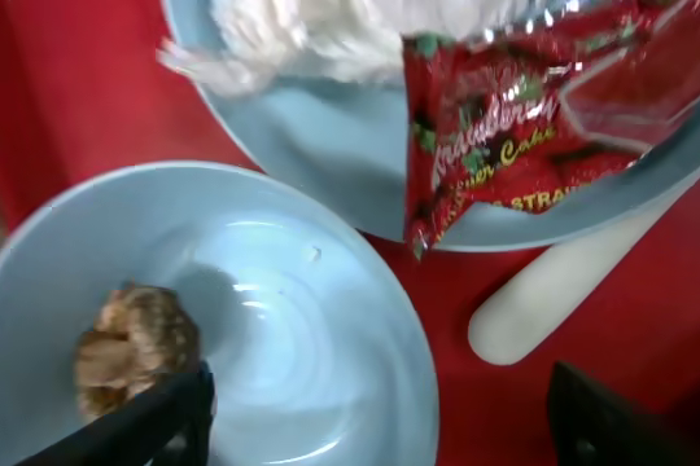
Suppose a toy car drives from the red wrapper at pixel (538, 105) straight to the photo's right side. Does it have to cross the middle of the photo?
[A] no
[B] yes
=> A
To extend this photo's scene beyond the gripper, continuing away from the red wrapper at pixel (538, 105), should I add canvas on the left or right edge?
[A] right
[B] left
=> B
